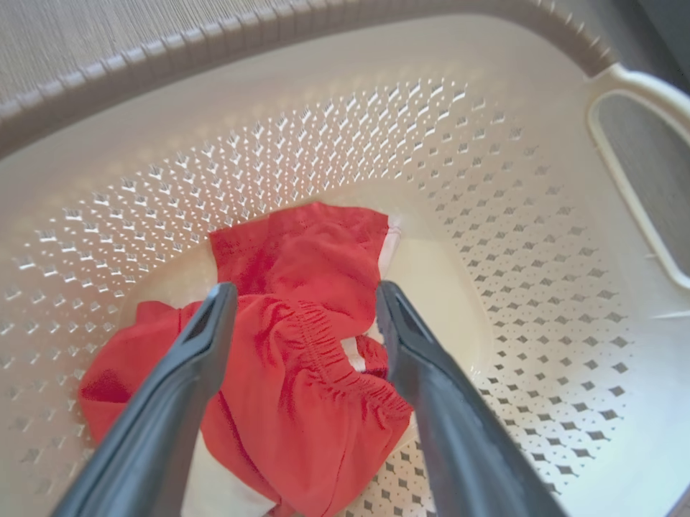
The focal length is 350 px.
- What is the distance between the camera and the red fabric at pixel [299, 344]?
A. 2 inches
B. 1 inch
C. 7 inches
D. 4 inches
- C. 7 inches
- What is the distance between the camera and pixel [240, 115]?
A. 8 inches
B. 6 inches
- B. 6 inches
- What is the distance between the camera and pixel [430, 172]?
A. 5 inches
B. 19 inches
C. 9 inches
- C. 9 inches
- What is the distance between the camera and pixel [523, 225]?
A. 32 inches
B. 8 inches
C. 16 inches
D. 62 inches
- B. 8 inches
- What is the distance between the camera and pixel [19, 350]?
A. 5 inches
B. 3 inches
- A. 5 inches
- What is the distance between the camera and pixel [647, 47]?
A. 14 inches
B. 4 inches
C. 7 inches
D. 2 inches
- A. 14 inches
